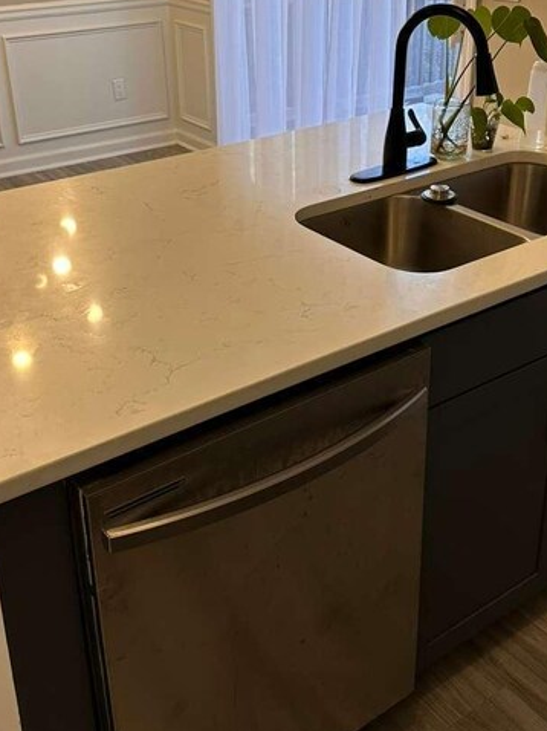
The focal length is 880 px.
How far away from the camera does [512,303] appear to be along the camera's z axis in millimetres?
1499

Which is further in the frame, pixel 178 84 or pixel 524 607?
pixel 178 84

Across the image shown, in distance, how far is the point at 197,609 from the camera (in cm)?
131

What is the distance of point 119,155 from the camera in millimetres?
5054

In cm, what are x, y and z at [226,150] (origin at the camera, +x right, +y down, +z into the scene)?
(-11, -53, 212)

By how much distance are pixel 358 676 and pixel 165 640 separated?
49cm

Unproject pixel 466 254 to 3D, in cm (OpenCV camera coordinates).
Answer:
(40, -23, 181)

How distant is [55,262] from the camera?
1.54m

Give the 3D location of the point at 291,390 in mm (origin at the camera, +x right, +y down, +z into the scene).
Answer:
(26, 34, 1282)

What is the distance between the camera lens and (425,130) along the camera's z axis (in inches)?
84.2

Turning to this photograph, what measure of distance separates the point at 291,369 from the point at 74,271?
0.50m

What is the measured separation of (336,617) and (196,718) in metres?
0.28

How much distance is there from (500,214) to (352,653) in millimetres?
1076

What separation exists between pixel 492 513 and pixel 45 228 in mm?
1019

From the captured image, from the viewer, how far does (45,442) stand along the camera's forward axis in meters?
1.08

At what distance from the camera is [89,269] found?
1516mm

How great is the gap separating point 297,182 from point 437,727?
1146mm

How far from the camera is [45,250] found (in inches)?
62.5

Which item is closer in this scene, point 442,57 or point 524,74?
point 524,74

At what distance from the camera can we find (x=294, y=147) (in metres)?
2.12

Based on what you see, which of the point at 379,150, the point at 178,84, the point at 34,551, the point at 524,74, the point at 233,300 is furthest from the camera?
the point at 178,84

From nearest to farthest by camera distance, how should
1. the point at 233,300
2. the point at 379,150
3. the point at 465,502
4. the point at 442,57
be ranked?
the point at 233,300 < the point at 465,502 < the point at 379,150 < the point at 442,57

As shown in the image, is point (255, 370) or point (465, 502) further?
point (465, 502)
